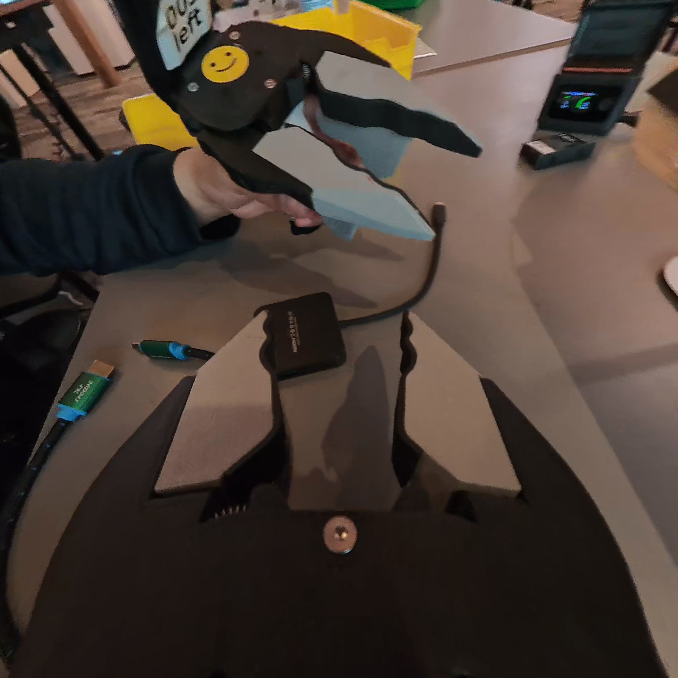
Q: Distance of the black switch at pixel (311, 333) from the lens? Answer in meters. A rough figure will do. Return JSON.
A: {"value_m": 0.20}
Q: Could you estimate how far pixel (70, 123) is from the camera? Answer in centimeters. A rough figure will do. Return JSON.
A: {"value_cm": 206}
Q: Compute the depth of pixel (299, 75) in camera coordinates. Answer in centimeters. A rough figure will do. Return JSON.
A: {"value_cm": 15}
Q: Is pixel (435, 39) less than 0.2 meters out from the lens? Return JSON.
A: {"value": false}
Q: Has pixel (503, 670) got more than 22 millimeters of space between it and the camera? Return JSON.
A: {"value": true}
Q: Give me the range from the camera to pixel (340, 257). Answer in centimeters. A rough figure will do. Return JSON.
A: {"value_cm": 26}
